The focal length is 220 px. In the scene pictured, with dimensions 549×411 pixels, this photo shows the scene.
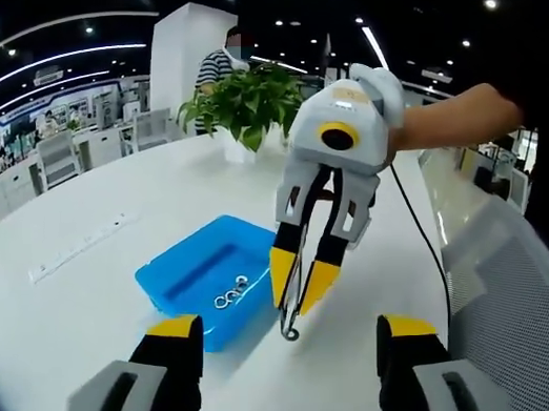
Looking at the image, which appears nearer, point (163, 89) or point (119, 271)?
point (119, 271)

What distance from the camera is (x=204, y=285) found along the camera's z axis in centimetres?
26.7

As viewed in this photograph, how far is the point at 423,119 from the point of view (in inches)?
8.45

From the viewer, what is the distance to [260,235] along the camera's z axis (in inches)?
11.98

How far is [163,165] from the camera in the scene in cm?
71.2

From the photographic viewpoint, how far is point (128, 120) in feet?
7.798

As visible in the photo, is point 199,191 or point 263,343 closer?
point 263,343

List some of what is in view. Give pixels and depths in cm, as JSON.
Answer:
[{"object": "container", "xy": [200, 269], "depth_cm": 28.9}]

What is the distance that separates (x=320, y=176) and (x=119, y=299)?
0.293 metres

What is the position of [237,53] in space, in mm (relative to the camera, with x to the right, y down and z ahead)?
(-290, -1119, 1338)

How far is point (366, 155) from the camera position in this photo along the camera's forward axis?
15.1 cm

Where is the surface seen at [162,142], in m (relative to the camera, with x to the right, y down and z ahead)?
(-1.322, -0.753, 2.314)

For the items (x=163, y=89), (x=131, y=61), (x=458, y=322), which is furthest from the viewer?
(x=131, y=61)

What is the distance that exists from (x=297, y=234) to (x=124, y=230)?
1.201 ft

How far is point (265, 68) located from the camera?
0.614m

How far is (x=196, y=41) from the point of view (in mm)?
2408

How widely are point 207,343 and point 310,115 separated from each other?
0.207m

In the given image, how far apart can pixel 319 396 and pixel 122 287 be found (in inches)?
11.08
